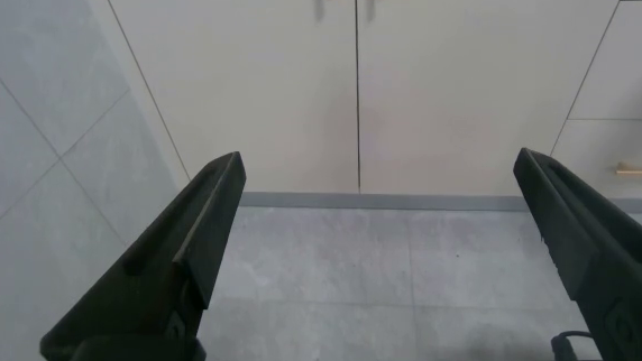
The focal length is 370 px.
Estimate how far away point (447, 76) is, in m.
0.683
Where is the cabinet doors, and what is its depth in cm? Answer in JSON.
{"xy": [277, 73], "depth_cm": 69.0}
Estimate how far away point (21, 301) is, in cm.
49.3
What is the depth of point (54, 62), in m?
0.537
